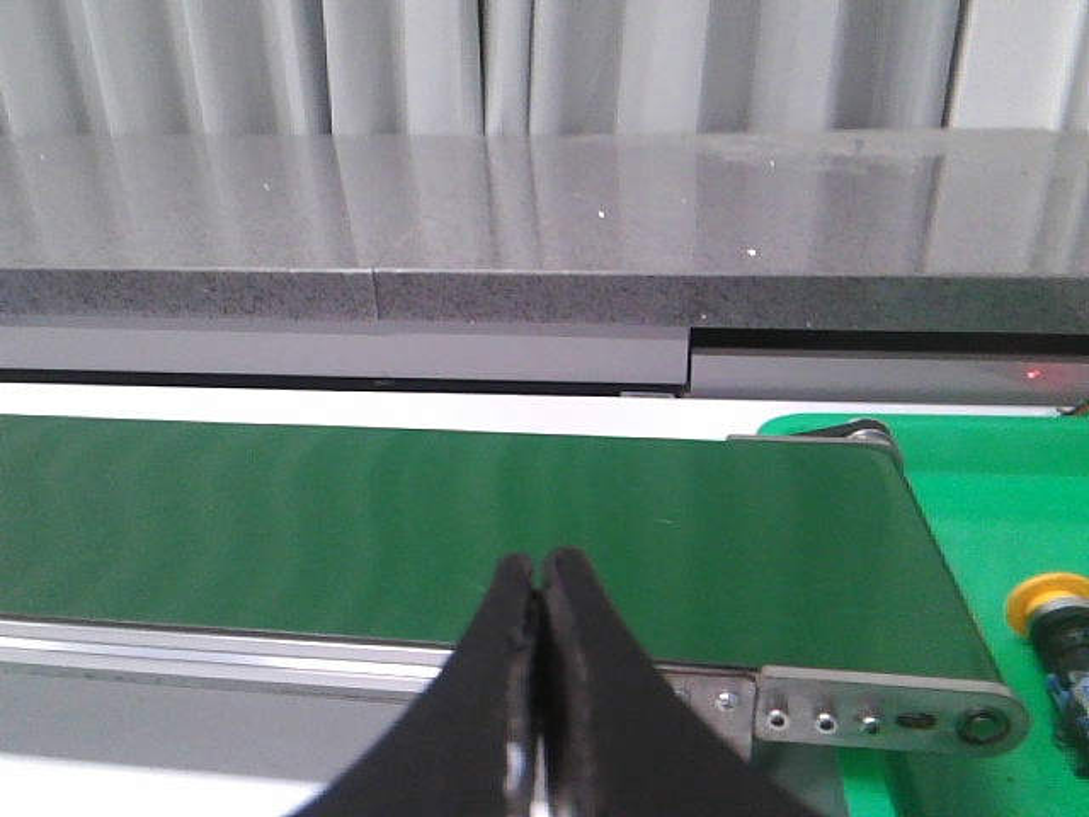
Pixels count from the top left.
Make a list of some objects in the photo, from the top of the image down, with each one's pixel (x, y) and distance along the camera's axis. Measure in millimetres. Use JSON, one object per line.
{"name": "green board", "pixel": [1006, 501], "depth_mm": 477}
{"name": "green board", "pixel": [754, 554], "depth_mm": 330}

